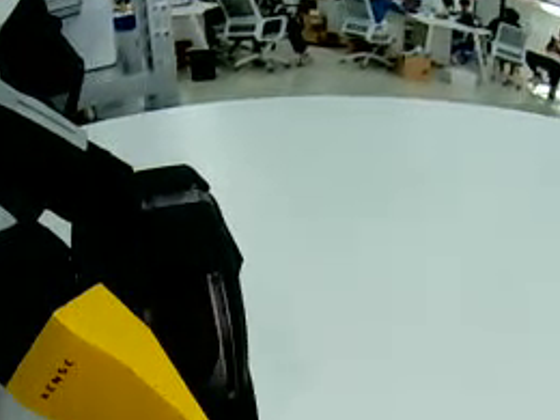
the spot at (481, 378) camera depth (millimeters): 179
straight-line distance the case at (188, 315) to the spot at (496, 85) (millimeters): 5086
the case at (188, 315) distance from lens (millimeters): 117
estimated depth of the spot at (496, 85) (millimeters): 4399
